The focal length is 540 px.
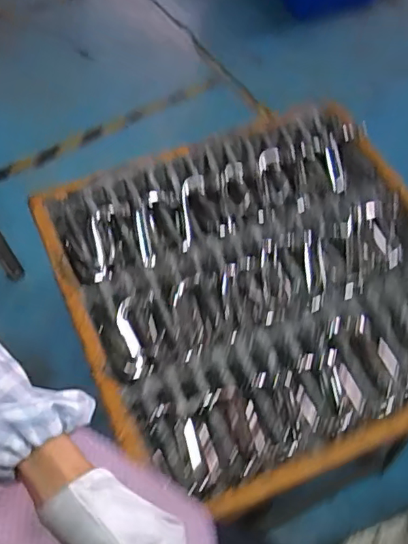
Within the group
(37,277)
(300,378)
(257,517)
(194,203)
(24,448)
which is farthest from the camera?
(37,277)

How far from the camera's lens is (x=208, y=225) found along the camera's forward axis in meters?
0.860

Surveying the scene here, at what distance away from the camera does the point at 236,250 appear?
82.8cm

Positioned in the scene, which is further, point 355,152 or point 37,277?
point 37,277

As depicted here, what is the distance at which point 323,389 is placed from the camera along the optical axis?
701 millimetres

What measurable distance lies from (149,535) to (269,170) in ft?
2.281

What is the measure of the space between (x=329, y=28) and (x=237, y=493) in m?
1.913

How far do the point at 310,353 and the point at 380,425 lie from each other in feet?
0.422

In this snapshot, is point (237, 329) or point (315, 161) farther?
point (315, 161)

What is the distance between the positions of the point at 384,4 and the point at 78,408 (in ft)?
7.116

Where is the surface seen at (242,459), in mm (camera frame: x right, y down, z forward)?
(48, 235, 651)

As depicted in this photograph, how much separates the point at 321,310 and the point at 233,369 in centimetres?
16.7

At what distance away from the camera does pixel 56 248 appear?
2.618ft

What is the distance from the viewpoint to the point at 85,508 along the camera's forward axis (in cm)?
30.3

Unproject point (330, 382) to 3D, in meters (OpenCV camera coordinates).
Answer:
(0.169, 0.147, 0.699)

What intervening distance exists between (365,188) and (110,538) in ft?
2.392

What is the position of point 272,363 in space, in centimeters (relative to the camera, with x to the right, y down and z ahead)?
(9.3, 12.5, 71.9)

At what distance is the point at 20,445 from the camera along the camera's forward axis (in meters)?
0.328

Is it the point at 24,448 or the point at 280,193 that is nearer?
the point at 24,448

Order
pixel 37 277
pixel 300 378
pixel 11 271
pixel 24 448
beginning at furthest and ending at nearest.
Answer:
pixel 37 277, pixel 11 271, pixel 300 378, pixel 24 448

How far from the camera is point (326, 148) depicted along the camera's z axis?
95.0 centimetres

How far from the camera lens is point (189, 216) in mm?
862

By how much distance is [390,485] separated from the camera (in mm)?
1228
